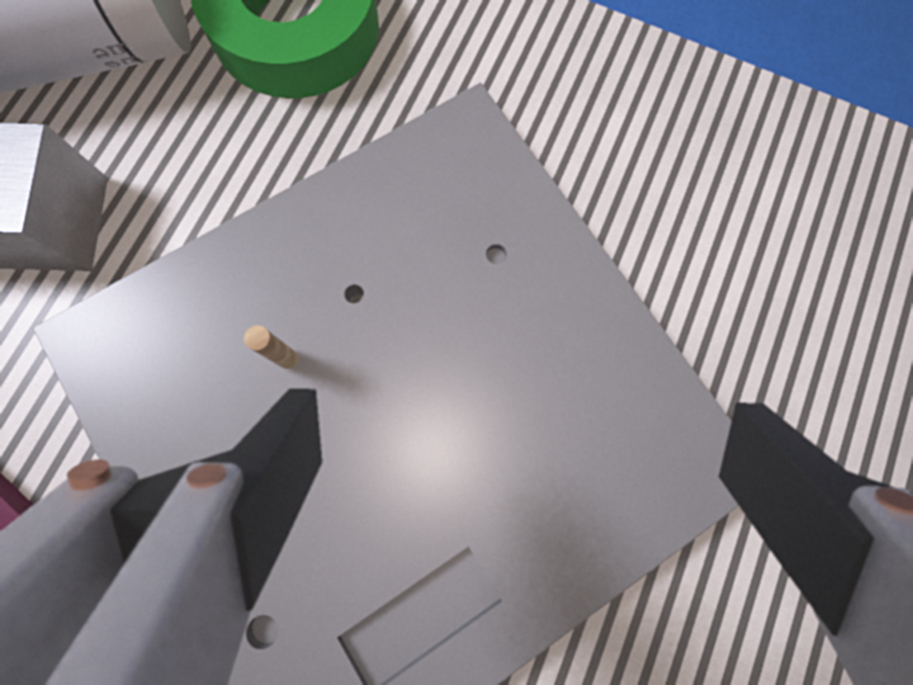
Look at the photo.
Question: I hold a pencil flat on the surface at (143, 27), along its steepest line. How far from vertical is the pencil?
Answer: Approx. 10 deg.

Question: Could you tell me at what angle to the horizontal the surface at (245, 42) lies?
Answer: Approx. 0 deg.

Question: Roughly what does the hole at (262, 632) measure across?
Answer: Approx. 1 centimeter.

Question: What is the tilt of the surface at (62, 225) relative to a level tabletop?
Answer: Approx. 90 deg.

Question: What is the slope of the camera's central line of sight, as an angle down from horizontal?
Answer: Approx. 77 deg.

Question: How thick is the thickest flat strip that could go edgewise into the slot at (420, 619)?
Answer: Approx. 2 centimeters.

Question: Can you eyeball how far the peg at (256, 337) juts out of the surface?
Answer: Approx. 3 centimeters.

